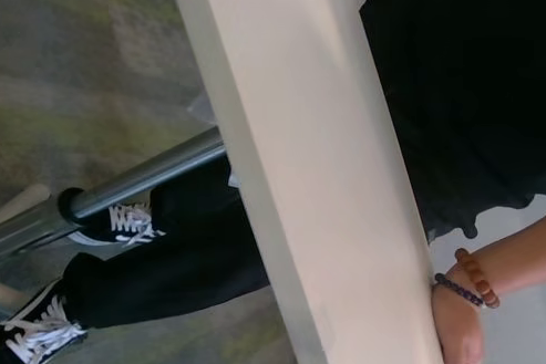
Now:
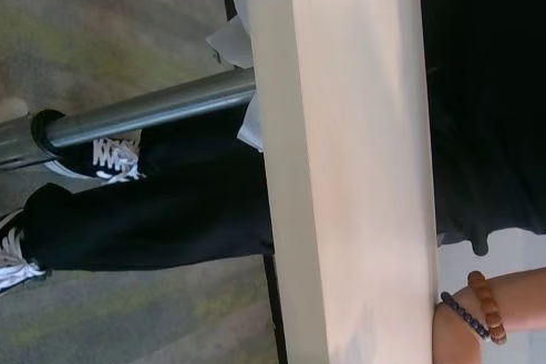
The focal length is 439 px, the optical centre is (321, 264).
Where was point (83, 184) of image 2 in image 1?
[108, 249]
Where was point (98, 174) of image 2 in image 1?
[117, 238]
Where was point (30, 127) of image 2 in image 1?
[57, 205]
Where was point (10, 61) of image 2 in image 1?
[30, 153]
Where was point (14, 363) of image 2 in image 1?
out of view
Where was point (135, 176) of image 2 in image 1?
[151, 234]
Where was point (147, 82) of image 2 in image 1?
[150, 149]
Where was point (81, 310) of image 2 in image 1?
out of view
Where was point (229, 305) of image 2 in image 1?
[256, 343]
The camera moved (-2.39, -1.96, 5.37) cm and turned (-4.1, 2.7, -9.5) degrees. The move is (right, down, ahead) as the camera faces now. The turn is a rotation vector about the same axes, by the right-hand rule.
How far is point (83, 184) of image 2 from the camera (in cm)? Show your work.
In image 1: (108, 249)
Lens distortion: small
Without the rotation = (108, 249) rotated by (4.1, -2.7, 9.5) degrees = (88, 179)
Disparity in x = 88 - 83 = 5 px, too small to triangulate
Depth: about 96.2 cm
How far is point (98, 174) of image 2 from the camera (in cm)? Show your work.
In image 1: (117, 238)
Lens distortion: small
Without the rotation = (117, 238) rotated by (4.1, -2.7, 9.5) degrees = (99, 169)
Disparity in y = 169 - 174 = -5 px, too small to triangulate
Depth: about 94.3 cm
